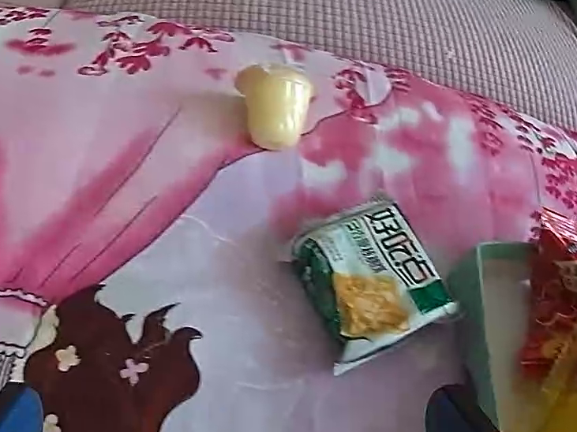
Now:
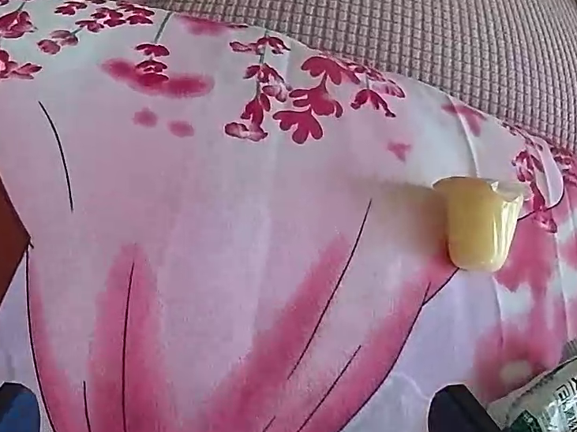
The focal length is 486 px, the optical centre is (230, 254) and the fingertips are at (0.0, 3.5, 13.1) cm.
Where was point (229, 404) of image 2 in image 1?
[47, 233]
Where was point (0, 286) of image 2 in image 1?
out of view
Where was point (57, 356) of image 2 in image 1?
out of view
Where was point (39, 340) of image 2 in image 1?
out of view
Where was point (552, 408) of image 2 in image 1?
[337, 235]
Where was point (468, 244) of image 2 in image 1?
[261, 126]
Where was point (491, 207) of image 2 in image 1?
[271, 89]
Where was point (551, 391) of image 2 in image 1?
[338, 223]
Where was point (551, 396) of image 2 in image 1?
[336, 226]
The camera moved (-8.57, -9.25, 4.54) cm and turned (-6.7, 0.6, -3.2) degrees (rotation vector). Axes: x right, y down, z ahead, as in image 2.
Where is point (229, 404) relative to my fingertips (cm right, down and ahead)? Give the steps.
Match in image 1: (47, 233)
Lens distortion: small
Corrected for the turn = (47, 233) rotated by (6.7, -0.6, 3.2) degrees = (42, 165)
Disparity in y = 165 − 404 = -239 px
Pixels from centre = 165 − 254 = -89 px
Depth = (focal length × move down − pixels from centre × move ahead) ÷ disparity = (486 × (-9.25) − (-89) × 4.54) ÷ (-239) = (-4495.5 − (-404.06)) ÷ (-239) = -4091.44 ÷ (-239) = 17.1 cm
Right of the camera ≈ -0.1 cm
Down from the camera ≈ 5.5 cm
From the fingertips = (right, down, depth) − fingertips = (-0.1, 5.5, 17.1) − (0.0, 3.5, 13.1) = (-0.1, 2.0, 4.0) cm
Between the fingers? no
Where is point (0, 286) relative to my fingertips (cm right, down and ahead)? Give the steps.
Match in image 1: out of view, so can't triangulate
Depth by eye ≈ 16.2 cm
Right of the camera ≈ -8.4 cm
Down from the camera ≈ 1.2 cm
From the fingertips = (right, down, depth) − fingertips = (-8.4, 1.2, 16.2) − (0.0, 3.5, 13.1) = (-8.4, -2.3, 3.1) cm
Between the fingers? no
